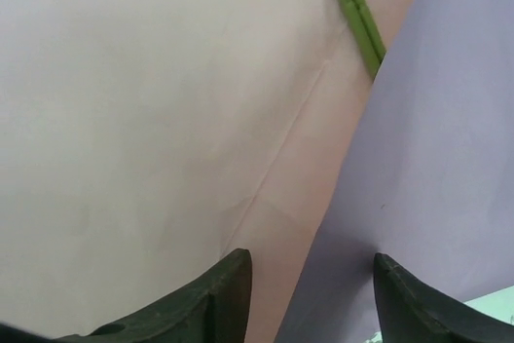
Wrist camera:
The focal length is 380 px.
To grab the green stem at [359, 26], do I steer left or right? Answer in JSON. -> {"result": "right"}
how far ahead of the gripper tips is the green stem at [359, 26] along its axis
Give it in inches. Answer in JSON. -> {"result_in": 2.8}
